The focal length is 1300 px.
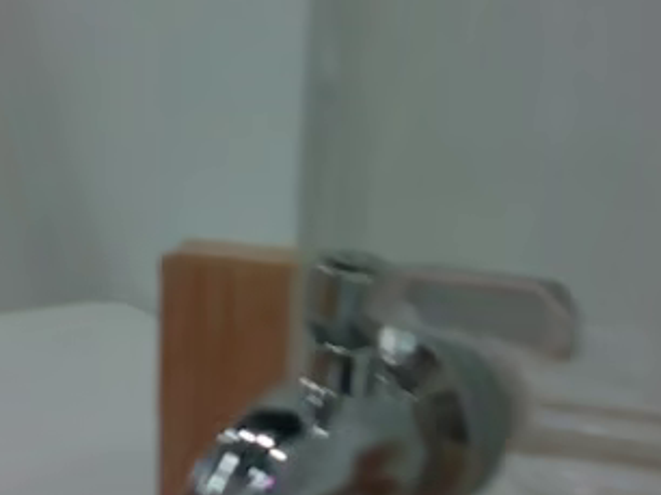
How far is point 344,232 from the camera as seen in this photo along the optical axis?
249mm

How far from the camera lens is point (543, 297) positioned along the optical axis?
18.3cm

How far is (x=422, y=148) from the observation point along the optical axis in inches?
9.17

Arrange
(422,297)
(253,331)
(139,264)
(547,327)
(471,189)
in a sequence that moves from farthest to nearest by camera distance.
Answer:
1. (139,264)
2. (253,331)
3. (471,189)
4. (422,297)
5. (547,327)

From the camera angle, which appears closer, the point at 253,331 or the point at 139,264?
the point at 253,331

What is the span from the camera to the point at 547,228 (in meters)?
0.225

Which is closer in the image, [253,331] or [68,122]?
[253,331]

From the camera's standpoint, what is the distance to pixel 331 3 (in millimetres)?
255

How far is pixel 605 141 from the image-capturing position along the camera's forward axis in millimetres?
219

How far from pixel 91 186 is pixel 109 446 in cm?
26.4

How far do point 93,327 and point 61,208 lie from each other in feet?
0.410

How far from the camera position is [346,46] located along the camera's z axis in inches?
9.81

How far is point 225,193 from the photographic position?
0.687m

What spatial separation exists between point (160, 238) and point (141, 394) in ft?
0.447

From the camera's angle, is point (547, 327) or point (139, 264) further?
point (139, 264)

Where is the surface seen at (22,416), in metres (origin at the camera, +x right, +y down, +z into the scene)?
(-0.139, 0.076, 0.586)

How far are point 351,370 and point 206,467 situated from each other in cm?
2.9

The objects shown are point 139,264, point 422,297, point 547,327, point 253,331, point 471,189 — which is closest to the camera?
point 547,327

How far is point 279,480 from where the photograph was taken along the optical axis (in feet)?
0.707

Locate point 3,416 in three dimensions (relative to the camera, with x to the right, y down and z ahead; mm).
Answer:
(-148, 76, 584)

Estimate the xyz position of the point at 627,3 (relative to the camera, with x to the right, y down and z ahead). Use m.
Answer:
(0.048, -0.039, 0.214)

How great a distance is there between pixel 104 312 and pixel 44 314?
3.5cm
